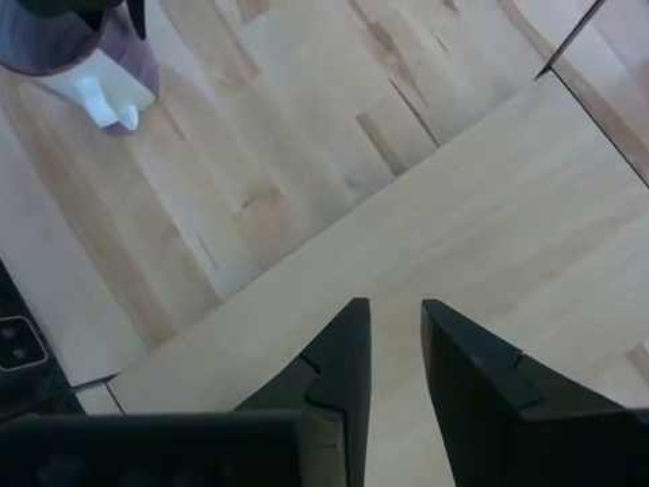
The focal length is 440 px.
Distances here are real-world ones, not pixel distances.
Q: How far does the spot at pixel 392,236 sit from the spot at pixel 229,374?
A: Around 15.5 cm
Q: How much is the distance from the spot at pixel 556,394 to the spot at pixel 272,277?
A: Around 27.6 cm
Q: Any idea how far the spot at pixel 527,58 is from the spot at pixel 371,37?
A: Around 13.9 cm
